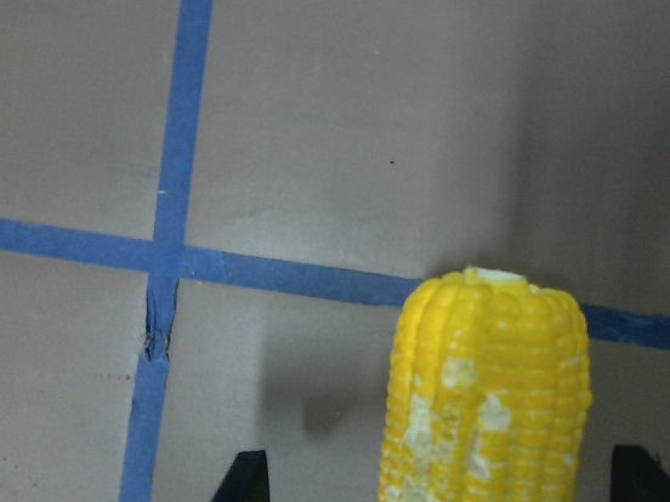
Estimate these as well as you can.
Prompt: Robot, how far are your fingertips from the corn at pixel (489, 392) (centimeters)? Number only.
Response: 4.8

